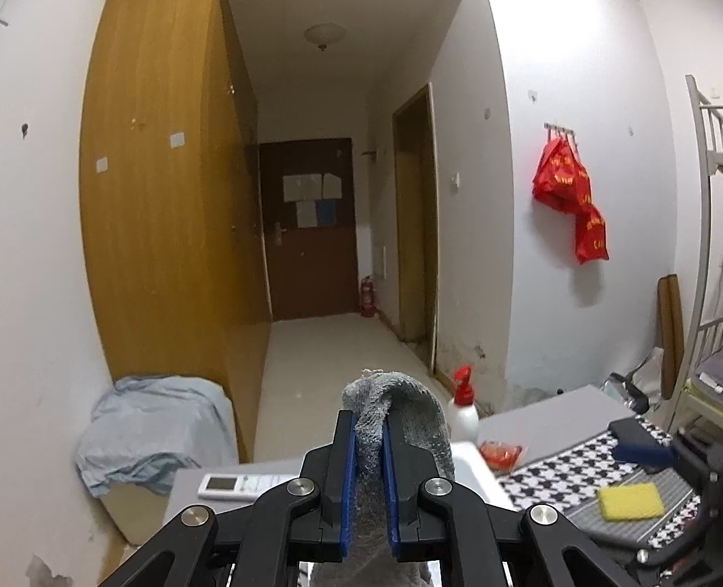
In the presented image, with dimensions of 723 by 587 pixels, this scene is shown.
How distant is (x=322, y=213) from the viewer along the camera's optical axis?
3822 millimetres

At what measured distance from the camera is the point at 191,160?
1167 millimetres

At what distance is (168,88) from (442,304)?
77.81 inches

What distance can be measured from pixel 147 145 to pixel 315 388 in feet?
6.172

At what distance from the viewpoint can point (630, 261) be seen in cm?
157.6

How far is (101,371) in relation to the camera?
117.8 centimetres

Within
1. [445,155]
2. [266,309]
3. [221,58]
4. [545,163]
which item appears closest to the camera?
[545,163]

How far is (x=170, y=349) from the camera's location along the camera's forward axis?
130.0 centimetres

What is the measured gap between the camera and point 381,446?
100 millimetres

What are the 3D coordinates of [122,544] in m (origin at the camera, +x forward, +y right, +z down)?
(0.873, -1.017, 1.000)

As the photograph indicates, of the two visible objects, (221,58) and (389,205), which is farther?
(389,205)

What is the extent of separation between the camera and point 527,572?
49mm

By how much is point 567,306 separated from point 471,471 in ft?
5.094

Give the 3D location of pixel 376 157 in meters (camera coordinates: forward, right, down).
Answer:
(3.354, 0.149, -1.407)

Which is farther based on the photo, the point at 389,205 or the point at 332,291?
the point at 332,291

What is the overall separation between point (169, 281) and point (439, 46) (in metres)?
2.029

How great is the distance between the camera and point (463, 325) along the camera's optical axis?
194.4 cm

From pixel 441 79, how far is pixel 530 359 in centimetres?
171.5

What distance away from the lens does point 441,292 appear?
2221mm

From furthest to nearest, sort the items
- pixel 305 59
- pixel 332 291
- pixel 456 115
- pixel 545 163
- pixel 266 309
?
1. pixel 332 291
2. pixel 266 309
3. pixel 305 59
4. pixel 456 115
5. pixel 545 163

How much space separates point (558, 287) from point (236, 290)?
5.605ft

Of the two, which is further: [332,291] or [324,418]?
[332,291]

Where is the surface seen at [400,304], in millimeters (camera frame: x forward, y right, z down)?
(3062, 344, 96)
